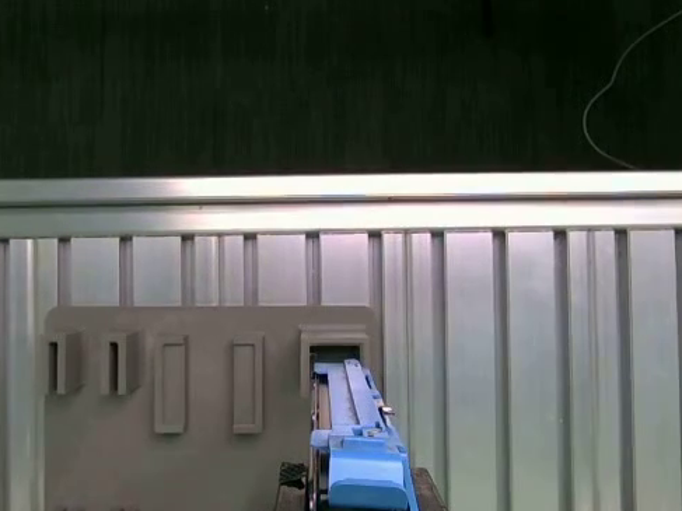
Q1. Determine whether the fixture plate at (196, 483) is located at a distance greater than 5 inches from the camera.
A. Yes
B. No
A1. A.

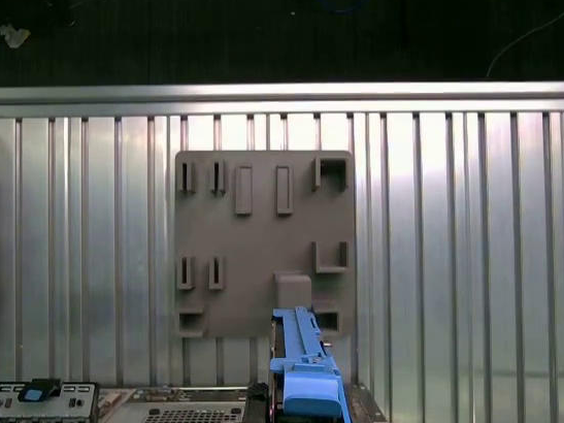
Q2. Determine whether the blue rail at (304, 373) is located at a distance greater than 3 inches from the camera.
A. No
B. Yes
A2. B.

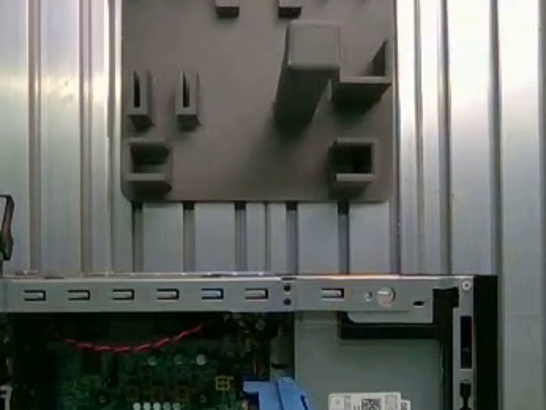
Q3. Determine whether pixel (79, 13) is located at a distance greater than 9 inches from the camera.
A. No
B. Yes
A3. B.

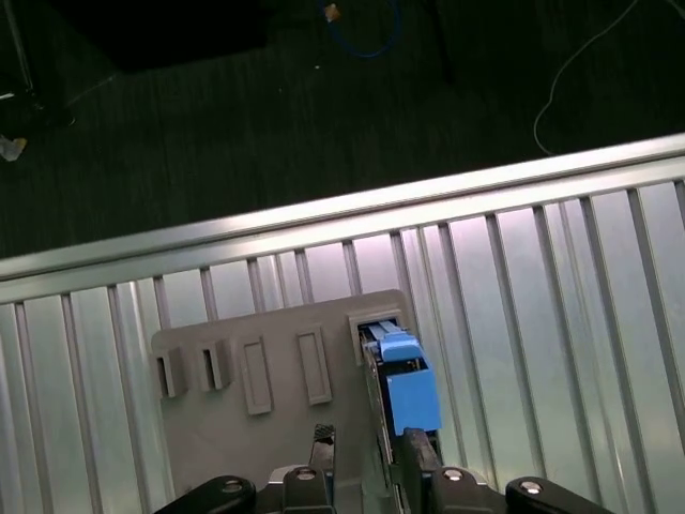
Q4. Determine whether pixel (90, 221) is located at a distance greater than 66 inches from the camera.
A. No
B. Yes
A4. A.

